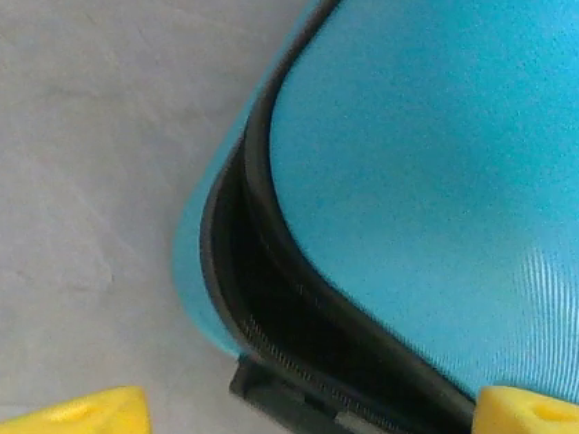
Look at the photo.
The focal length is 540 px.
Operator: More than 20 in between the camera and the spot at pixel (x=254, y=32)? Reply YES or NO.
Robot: NO.
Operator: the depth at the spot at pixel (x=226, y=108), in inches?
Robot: 11.3 in.
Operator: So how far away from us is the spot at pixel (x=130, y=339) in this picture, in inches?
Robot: I'd estimate 9.6 in.
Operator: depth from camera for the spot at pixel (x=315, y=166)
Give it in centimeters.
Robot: 15.5 cm.
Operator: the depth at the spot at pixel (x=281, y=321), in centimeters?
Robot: I'd estimate 17.6 cm.
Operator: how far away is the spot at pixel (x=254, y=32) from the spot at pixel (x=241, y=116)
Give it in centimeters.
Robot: About 5.6 cm.
